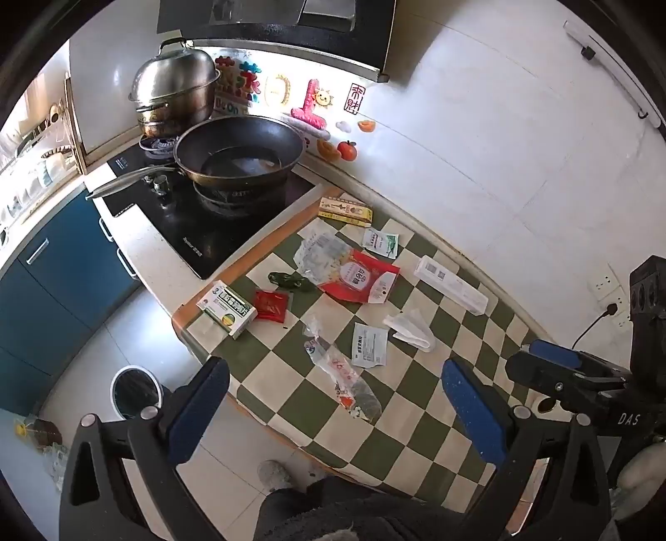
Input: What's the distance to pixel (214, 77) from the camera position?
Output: 50.8 cm
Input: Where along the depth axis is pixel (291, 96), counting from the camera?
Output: 57.3 cm
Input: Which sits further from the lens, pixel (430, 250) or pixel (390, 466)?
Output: Pixel (430, 250)
